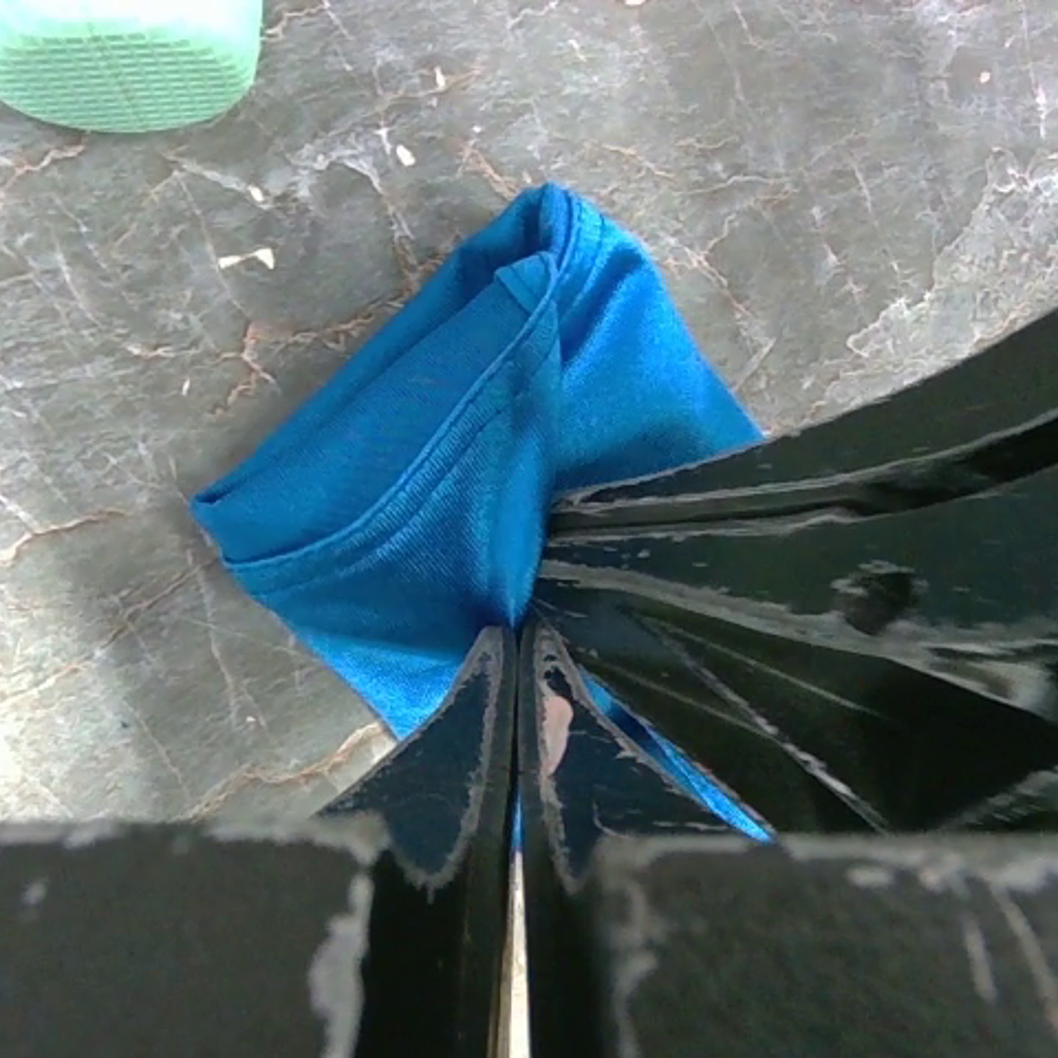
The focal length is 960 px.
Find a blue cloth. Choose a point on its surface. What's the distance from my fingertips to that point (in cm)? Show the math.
Where the fingertips would meet: pixel (518, 652), depth ≈ 14.9 cm
Blue cloth: pixel (532, 386), depth ≈ 15.6 cm
Ahead = object depth − fingertip depth = 15.6 − 14.9 = 0.7 cm
Right of the fingertips ≈ 0.2 cm
Down from the fingertips ≈ -4.2 cm
Distance = √(ahead² + right² + down²) = √(0.7² + 0.2² + (-4.2)²) = 4.3 cm
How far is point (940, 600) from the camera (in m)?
0.10
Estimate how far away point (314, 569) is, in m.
0.15
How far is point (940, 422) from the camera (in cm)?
10.8
